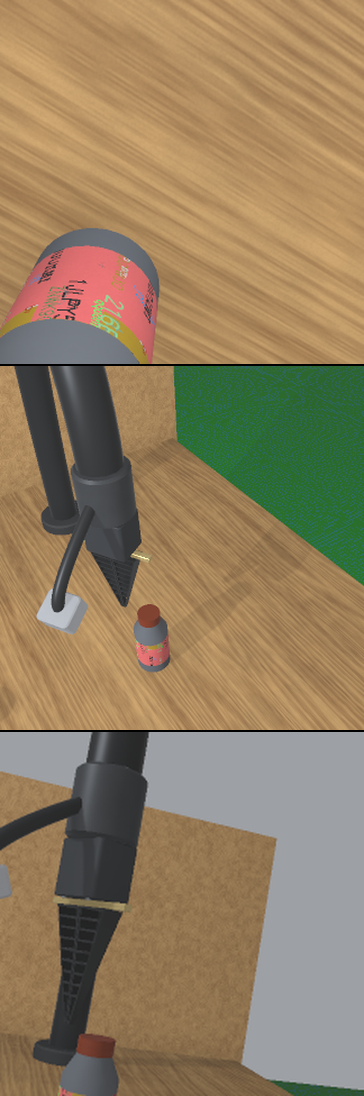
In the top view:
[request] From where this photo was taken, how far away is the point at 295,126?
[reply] 19.3 cm.
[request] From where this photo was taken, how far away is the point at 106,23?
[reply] 18.4 cm.
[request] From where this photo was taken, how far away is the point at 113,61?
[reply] 18.8 cm.
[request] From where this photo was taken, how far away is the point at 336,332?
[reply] 21.8 cm.
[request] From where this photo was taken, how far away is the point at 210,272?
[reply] 21.1 cm.
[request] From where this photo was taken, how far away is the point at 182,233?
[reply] 20.6 cm.
